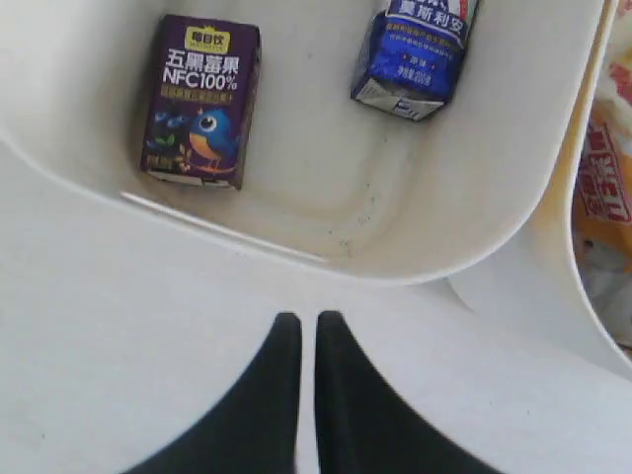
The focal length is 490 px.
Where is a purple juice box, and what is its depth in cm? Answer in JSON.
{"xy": [200, 102], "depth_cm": 24.1}
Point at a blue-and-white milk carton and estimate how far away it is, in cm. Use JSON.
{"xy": [415, 54], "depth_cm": 24.0}
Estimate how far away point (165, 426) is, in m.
0.261
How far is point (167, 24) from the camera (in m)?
0.244
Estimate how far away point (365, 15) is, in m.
0.289
